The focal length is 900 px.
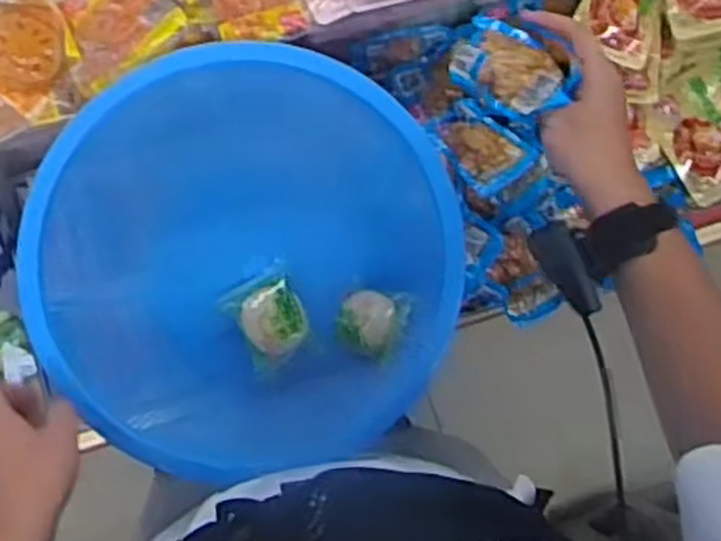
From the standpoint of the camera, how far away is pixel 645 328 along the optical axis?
1.983 ft

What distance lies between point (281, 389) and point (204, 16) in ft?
1.073

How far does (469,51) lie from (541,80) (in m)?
0.056

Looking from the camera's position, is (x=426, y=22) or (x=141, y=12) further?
(x=426, y=22)

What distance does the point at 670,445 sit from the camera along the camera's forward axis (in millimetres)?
599

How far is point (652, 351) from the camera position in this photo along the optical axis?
0.605 m

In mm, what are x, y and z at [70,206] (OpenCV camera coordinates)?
(-258, -57, 803)

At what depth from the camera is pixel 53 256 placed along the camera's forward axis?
2.642 ft

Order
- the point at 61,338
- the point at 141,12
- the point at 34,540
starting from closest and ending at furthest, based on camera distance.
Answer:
1. the point at 34,540
2. the point at 141,12
3. the point at 61,338

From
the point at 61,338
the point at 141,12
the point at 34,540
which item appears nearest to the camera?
the point at 34,540

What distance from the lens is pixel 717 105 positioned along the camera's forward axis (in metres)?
0.800

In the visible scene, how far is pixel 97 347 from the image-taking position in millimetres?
819

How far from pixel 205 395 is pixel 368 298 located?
0.582 feet

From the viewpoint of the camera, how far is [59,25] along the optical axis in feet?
2.453

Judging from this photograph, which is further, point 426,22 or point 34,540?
point 426,22

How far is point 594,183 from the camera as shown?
622 millimetres

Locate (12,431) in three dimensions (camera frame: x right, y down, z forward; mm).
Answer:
(-242, 112, 629)

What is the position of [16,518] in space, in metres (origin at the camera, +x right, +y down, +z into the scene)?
(-0.226, 0.162, 0.593)

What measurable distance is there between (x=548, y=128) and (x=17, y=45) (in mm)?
436

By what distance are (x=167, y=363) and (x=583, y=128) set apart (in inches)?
17.03

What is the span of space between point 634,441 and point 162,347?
427mm

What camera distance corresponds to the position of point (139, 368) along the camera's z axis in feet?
2.705

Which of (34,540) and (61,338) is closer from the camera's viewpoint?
(34,540)
